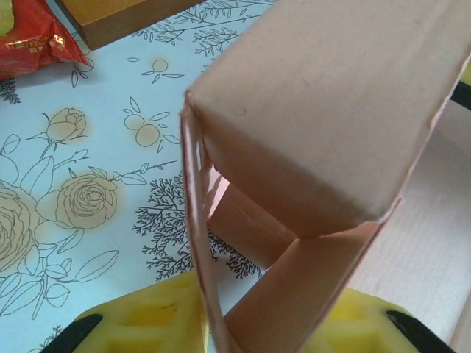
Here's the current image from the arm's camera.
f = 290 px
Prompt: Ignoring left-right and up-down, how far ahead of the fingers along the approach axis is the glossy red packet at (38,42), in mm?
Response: about 64 millimeters

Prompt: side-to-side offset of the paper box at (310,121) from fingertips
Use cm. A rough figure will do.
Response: right by 1 centimeter

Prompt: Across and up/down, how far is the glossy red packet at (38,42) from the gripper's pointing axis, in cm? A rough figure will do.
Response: left by 9 centimeters, then up by 7 centimeters

